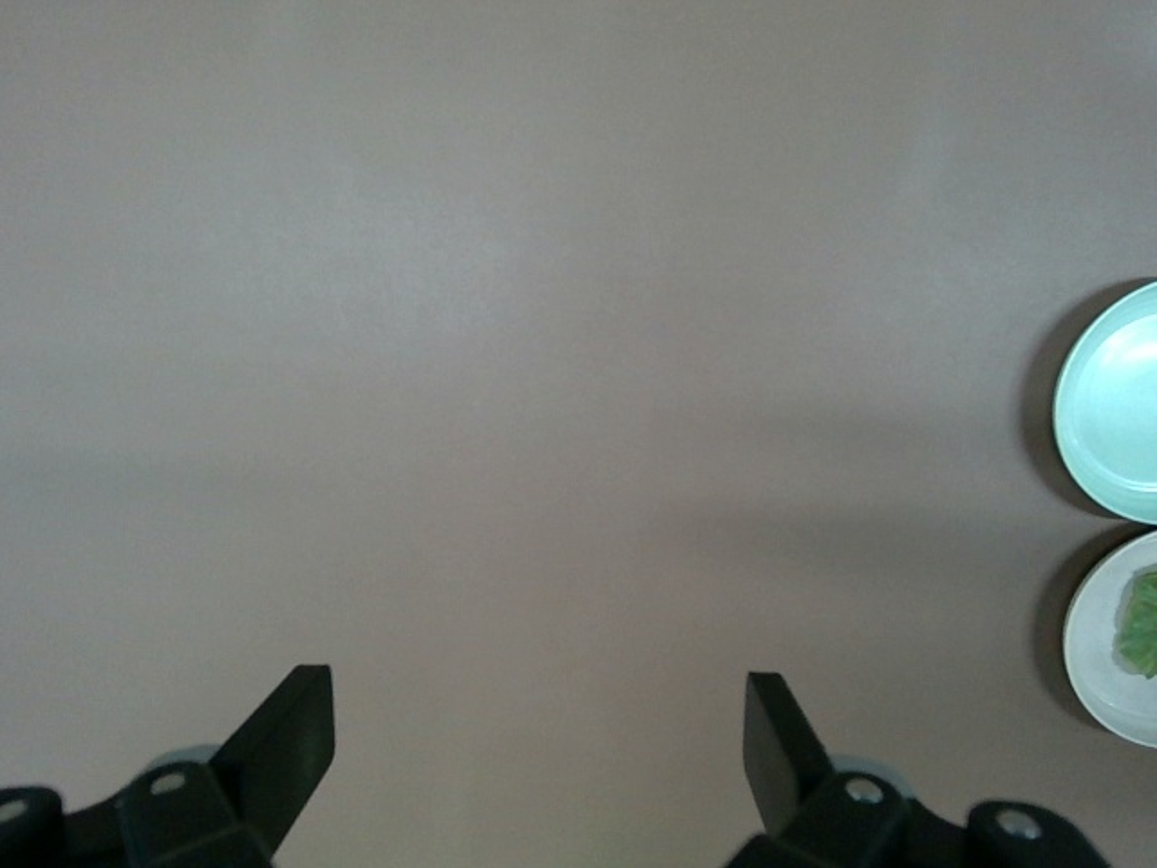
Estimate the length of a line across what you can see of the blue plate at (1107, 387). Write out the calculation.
True size ≈ 15.7 cm
Edge pixels: (1105, 311), (1105, 507)
Size in pixels = 507 − 311 = 196 px
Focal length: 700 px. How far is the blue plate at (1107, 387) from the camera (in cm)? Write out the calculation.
Distance from the camera = focal length × true size / size in pixels = 700 × 15.7 / 196 = 56.1 cm
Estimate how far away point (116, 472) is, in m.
0.62
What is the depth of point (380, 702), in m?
0.64
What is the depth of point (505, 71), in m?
0.55
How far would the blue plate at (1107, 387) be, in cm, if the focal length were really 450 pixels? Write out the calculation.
Distance from the camera = focal length × true size / size in pixels = 450 × 15.7 / 196 = 36.0 cm
